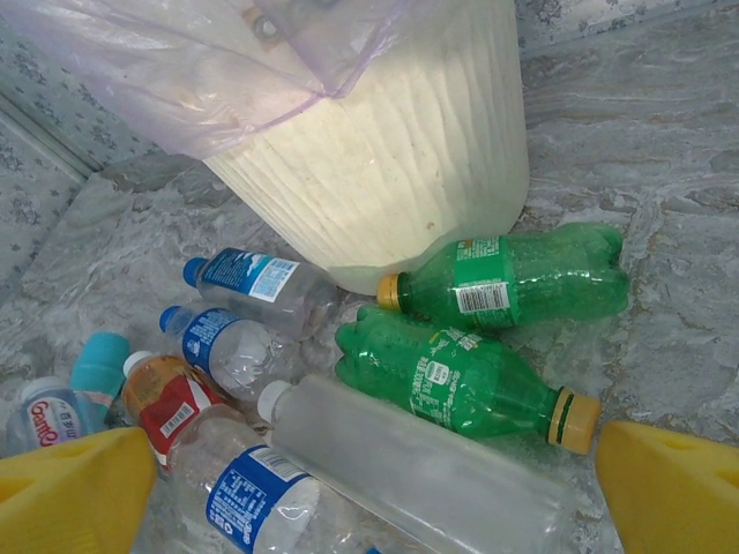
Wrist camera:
> remaining TCP advance to the white cap at pixel 273,391, in mm?
181
> Left or right of the gripper: the white cap at pixel 273,391?
left
> Give the distance from the end effector fingertips to the bottle at pixel 512,279. Report lengths in mm.
201
